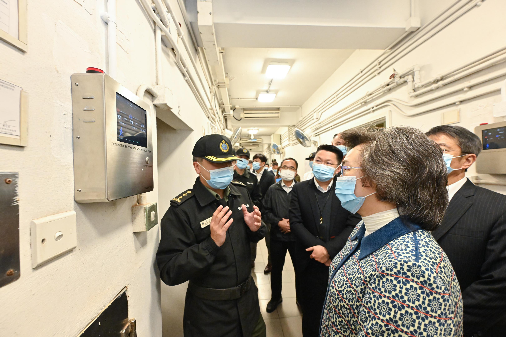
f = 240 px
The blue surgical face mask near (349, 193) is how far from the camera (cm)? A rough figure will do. around 82 centimetres
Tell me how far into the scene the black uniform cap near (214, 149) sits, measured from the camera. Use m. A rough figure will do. around 1.10 metres
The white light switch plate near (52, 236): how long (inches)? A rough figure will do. around 6 inches
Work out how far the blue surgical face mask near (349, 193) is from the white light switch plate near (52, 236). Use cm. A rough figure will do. around 82 centimetres
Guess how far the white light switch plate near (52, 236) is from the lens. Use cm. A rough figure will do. around 53 centimetres
